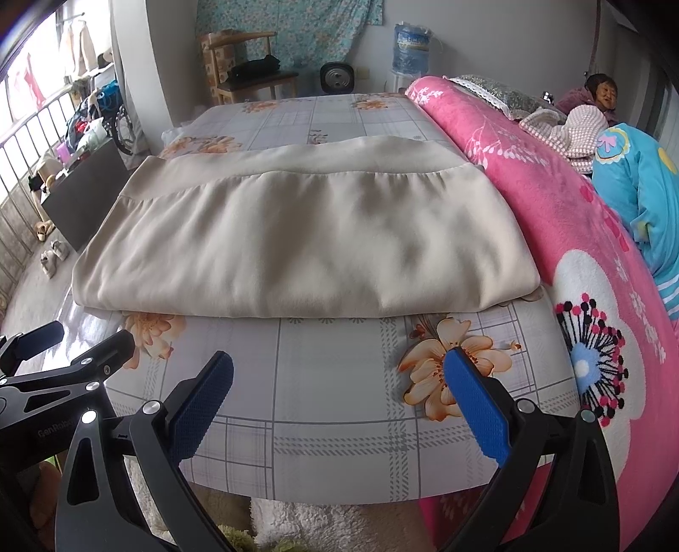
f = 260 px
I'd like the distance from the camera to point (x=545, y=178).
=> About 289 mm.
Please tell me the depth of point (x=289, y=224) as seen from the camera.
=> 219 mm.
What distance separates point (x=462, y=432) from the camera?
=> About 149 mm from the camera.
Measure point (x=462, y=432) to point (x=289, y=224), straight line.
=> I get 217 mm.
